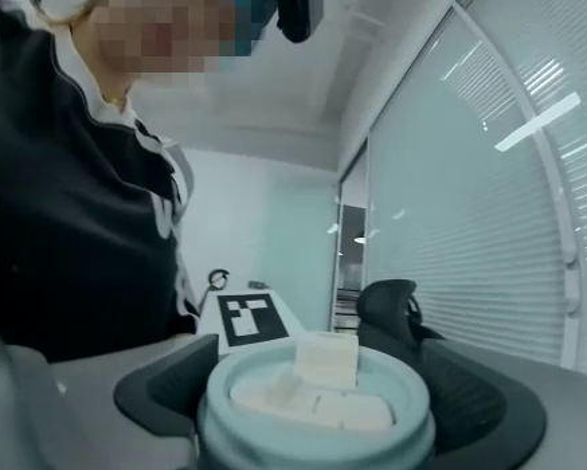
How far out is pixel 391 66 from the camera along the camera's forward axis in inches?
43.81

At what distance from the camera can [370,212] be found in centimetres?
131.1

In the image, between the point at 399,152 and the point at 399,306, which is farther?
the point at 399,152

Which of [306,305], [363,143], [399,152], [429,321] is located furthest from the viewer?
[306,305]

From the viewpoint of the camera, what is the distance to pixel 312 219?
226.0 cm

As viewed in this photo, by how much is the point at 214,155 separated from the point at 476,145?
2565 mm

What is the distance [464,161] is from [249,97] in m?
2.74

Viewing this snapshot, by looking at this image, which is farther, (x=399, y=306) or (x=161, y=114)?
(x=161, y=114)

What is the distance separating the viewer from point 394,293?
0.51m

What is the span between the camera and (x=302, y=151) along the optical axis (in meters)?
2.51

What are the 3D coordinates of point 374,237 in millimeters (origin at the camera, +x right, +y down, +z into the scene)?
(503, 9, 1211)

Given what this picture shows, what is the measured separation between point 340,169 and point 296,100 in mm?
1140

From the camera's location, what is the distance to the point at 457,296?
507mm

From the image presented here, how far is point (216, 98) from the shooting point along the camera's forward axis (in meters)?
2.48

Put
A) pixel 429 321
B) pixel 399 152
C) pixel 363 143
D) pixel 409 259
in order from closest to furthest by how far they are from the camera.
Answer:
pixel 429 321 → pixel 409 259 → pixel 399 152 → pixel 363 143

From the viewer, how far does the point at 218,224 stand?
7.246 feet

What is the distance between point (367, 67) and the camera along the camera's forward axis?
164.8 centimetres

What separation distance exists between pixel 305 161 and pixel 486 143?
2.16 metres

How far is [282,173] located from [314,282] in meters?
1.30

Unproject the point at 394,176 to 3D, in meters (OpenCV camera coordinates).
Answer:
(0.555, -0.335, 1.036)

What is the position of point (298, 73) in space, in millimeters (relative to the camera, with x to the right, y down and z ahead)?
(14, -1898, 2069)

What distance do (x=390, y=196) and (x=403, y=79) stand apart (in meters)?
0.75

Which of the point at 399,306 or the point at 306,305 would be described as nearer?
the point at 399,306
